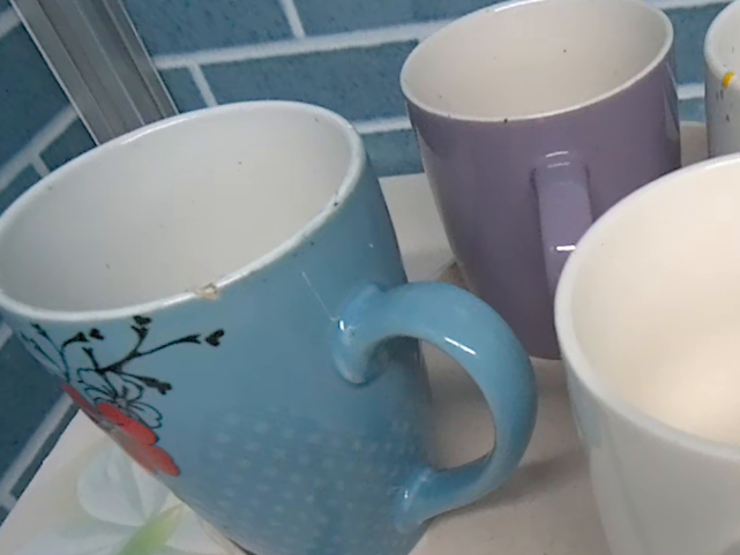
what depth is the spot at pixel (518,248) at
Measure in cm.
Approx. 25.1 cm
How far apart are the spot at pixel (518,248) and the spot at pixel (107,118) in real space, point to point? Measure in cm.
Approx. 30.0 cm
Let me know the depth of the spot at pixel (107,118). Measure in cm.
Approx. 49.3 cm
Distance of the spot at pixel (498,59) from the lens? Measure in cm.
Approx. 29.6 cm
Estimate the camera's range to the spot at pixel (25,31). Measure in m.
Approx. 0.472 m
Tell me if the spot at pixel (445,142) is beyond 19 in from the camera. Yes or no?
No
